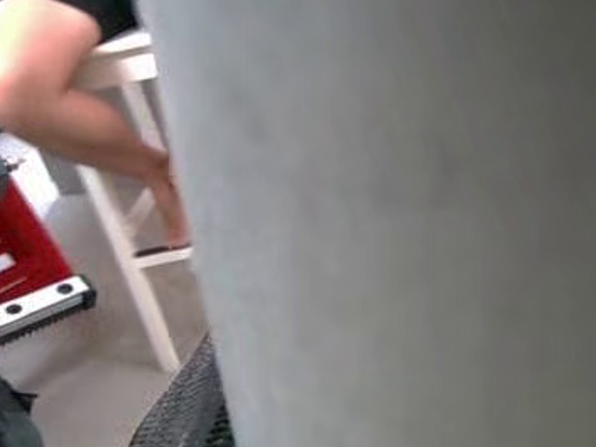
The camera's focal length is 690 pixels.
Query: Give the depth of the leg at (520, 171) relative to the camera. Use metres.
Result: Looks like 0.050 meters.
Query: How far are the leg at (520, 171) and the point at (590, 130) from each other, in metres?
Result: Close to 0.006 meters.
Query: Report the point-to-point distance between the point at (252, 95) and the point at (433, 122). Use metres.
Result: About 0.015 meters, straight-line.
